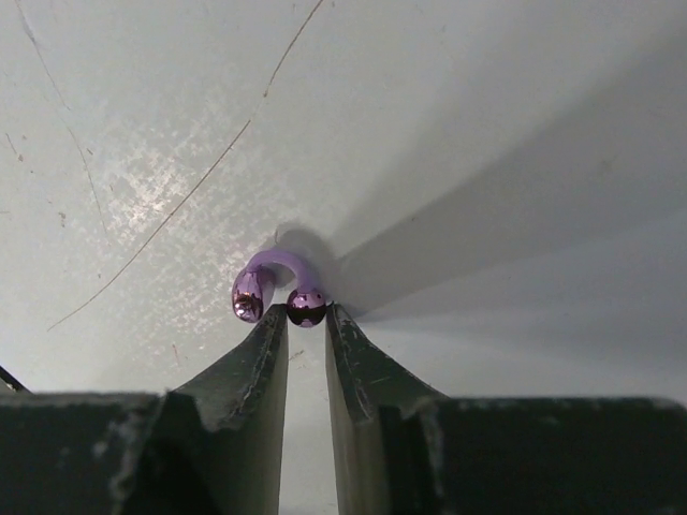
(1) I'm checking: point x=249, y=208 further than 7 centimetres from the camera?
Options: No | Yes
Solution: Yes
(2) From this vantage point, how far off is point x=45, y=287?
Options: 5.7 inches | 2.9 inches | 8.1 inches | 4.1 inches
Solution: 8.1 inches
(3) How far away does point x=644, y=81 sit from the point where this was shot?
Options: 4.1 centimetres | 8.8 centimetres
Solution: 8.8 centimetres
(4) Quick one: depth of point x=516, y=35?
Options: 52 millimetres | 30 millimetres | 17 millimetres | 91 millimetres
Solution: 91 millimetres
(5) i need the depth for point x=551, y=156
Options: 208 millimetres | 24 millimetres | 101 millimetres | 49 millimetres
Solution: 101 millimetres
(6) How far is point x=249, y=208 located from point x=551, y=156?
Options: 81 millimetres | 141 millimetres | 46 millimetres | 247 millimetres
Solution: 81 millimetres
